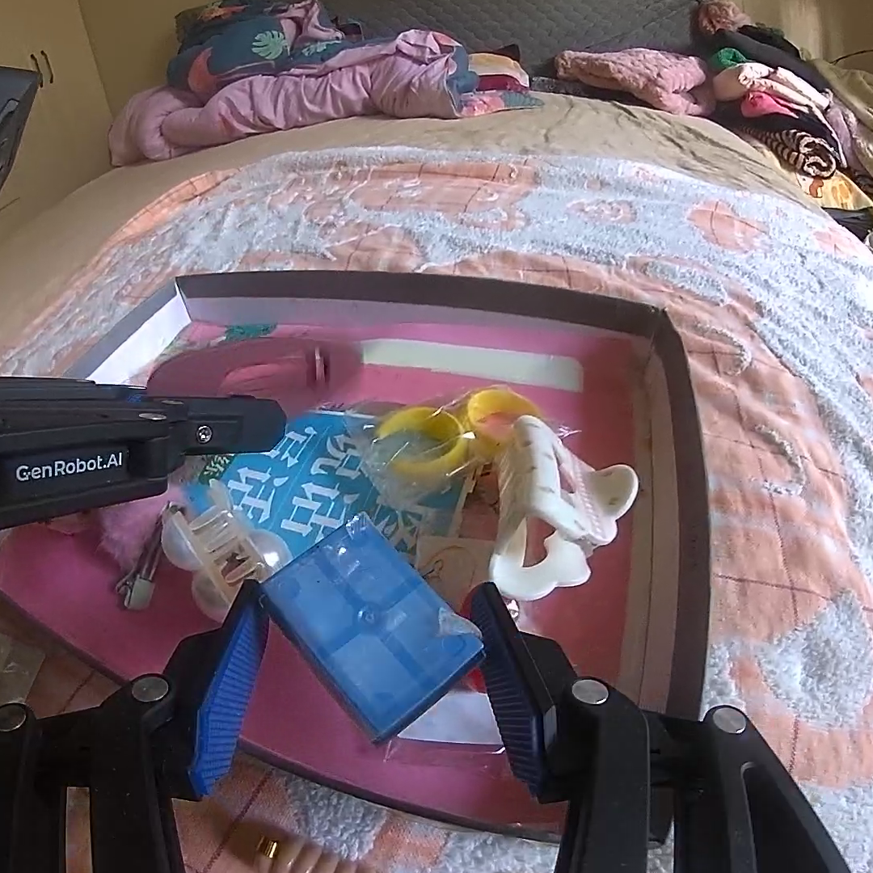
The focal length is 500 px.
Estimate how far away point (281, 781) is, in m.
0.129
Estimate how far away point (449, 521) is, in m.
0.179
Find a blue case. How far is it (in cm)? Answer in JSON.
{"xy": [375, 631], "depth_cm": 9.5}
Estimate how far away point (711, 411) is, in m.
0.197
